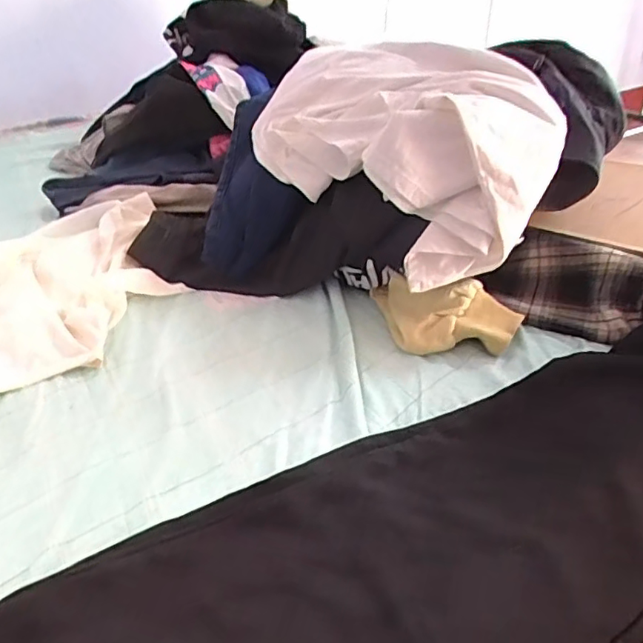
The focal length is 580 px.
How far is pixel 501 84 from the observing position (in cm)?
67.1

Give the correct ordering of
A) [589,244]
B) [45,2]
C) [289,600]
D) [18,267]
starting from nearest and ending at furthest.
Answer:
1. [289,600]
2. [589,244]
3. [18,267]
4. [45,2]

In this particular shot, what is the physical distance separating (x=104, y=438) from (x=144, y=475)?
6.8 cm

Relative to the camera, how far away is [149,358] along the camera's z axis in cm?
66.9

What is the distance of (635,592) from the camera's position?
0.459m

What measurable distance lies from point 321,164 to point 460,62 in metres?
0.208

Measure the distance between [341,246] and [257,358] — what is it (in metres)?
0.186

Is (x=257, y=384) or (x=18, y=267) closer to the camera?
(x=257, y=384)

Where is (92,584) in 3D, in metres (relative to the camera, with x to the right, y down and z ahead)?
(-0.163, 0.187, 0.414)

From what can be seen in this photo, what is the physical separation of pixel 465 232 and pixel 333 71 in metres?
0.329

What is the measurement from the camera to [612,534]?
1.582 feet

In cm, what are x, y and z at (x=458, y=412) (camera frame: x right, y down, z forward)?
(13.4, 9.0, 57.2)

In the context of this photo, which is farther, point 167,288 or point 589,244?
point 167,288

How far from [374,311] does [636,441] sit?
0.333 meters

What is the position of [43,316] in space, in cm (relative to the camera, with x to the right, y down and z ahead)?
(-34.6, -0.6, 72.5)

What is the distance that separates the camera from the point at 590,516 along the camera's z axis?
1.592ft

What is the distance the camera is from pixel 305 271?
0.768 m

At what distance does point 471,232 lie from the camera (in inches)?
25.04

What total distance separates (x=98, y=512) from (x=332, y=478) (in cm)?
20.1

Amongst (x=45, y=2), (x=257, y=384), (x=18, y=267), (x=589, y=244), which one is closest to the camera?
(x=257, y=384)

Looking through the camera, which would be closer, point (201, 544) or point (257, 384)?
point (201, 544)

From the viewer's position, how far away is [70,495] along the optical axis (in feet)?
1.677

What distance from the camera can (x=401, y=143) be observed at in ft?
2.070
